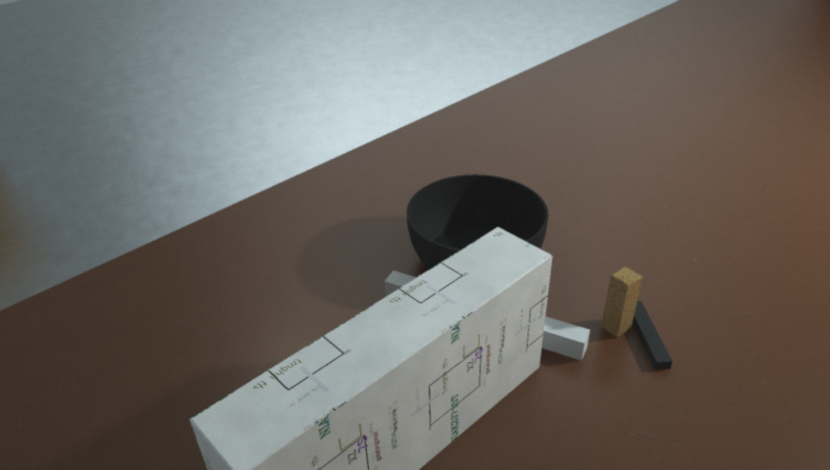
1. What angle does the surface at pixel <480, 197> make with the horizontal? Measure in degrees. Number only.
78
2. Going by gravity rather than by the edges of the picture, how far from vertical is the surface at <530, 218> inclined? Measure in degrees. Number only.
15
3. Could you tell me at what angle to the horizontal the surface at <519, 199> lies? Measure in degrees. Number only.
84
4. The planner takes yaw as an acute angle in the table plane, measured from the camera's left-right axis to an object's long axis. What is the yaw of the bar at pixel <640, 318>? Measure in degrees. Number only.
87
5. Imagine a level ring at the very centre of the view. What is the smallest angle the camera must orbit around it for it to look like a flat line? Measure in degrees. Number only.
35
